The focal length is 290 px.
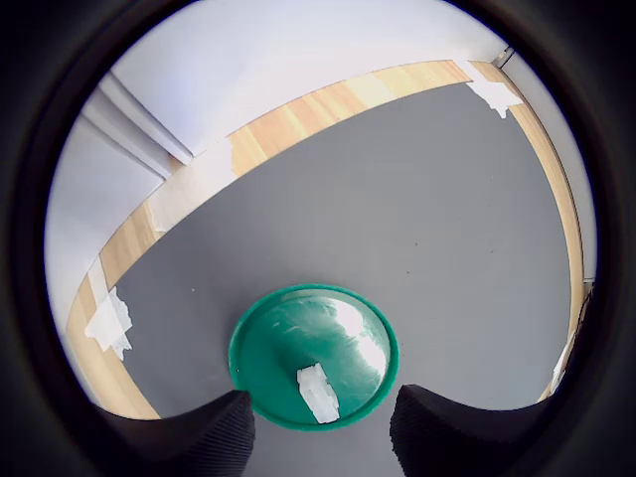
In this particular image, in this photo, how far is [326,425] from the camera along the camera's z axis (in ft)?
0.409

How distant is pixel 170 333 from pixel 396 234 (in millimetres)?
137

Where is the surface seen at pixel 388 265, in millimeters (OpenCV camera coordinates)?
(33, 10, 138)

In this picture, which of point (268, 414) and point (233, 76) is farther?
point (268, 414)

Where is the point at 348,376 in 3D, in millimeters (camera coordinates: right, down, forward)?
(14, 66, 129)

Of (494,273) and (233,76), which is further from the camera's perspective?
(494,273)

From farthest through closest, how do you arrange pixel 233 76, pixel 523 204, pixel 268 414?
pixel 523 204 → pixel 268 414 → pixel 233 76

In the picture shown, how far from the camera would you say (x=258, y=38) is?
74 millimetres

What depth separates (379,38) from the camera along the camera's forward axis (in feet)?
0.351

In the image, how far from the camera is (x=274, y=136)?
0.141m

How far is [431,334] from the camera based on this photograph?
13.6 cm

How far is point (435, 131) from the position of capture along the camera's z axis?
146mm

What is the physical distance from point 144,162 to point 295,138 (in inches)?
3.38

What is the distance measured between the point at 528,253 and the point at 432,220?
0.095m

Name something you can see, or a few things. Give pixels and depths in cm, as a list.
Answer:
- terminal (318, 393): 12.2 cm
- lid (297, 332): 13.0 cm

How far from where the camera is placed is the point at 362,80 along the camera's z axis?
0.147 meters

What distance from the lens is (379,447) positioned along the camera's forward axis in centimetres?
12.7
